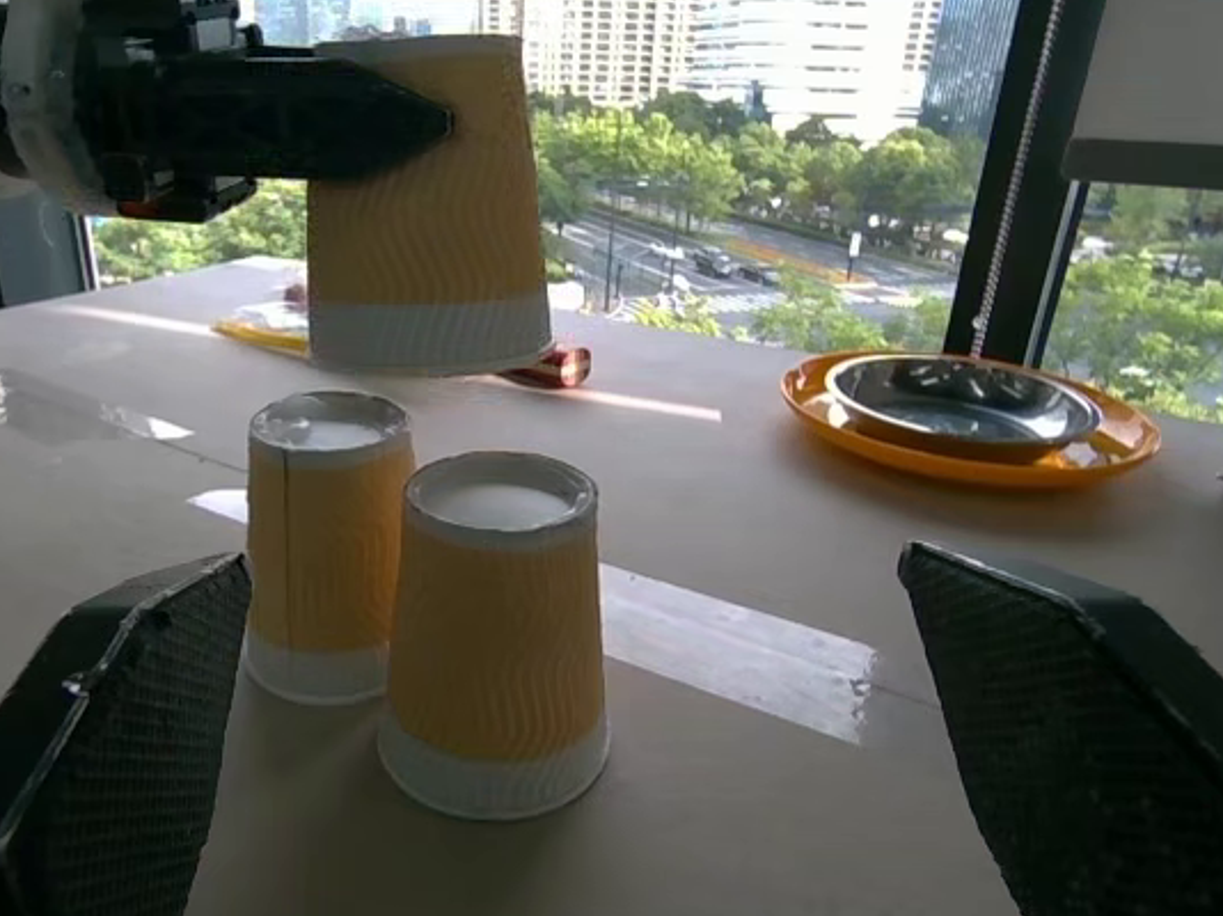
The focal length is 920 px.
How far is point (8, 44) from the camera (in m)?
0.24
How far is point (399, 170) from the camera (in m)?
0.24
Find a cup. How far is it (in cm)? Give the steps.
Position in the image: (493, 729)
Opposite edges: (493, 452), (493, 818)
Size in the image = 818 − 452 = 366 px
Real size ≈ 10.3 cm
Depth = focal length × real size / size in the image = 920 × 10.3 / 366 = 25.9 cm
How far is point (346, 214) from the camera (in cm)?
24.8
